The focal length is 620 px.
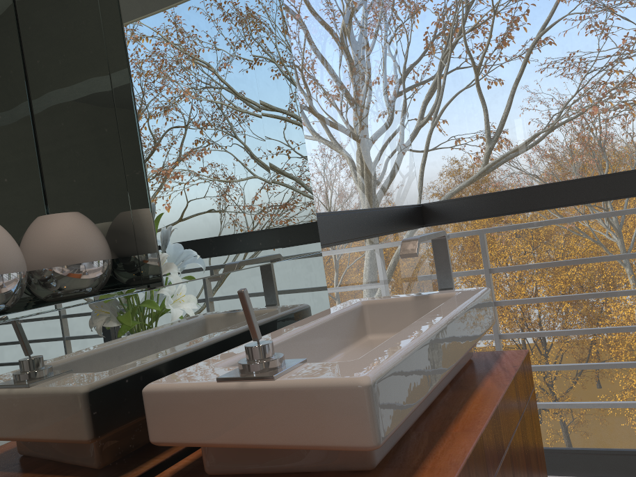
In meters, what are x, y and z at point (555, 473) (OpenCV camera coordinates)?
(0.89, 0.88, 2.29)

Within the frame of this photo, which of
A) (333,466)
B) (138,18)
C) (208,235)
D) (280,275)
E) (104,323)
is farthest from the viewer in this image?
(280,275)

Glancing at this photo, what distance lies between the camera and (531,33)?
438 cm

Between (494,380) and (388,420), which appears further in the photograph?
(494,380)

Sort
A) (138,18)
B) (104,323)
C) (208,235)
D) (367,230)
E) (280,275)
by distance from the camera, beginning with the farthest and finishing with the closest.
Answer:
(367,230) → (280,275) → (208,235) → (138,18) → (104,323)

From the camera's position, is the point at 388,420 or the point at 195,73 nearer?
the point at 388,420

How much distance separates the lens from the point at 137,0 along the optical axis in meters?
1.03

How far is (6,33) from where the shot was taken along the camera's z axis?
107cm

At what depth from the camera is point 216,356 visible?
1.00 m

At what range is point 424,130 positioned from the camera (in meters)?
4.92

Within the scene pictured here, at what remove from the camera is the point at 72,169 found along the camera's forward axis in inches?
41.8

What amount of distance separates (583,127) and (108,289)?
18.1m

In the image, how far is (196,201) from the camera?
3.60ft

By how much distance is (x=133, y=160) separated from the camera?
1.00 metres

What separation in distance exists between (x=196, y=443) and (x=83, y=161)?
0.52m

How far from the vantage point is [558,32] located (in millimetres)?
4209

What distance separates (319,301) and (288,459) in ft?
2.23

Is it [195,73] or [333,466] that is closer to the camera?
[333,466]

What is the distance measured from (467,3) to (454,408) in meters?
14.4

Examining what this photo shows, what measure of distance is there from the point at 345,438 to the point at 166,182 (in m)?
0.53

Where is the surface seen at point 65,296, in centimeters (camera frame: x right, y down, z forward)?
(-38, 9, 92)

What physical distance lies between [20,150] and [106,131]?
0.17m

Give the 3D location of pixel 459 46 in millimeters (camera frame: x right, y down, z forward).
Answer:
(1087, -1474, 4740)
